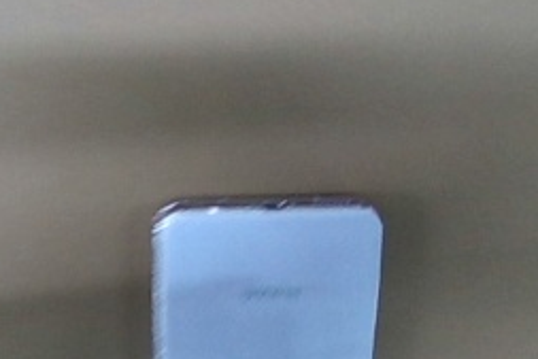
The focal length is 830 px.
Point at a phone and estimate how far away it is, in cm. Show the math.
Pixel: (266, 285)
Endpoints: (154, 320), (375, 320)
Span in pixels = 375 − 154 = 221 px
Physical span ≈ 7.2 cm
Depth = focal length × physical span / span in pixels = 830 × 7.2 / 221 = 27.0 cm
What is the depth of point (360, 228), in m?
0.258
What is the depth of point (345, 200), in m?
0.276
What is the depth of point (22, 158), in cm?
25.9
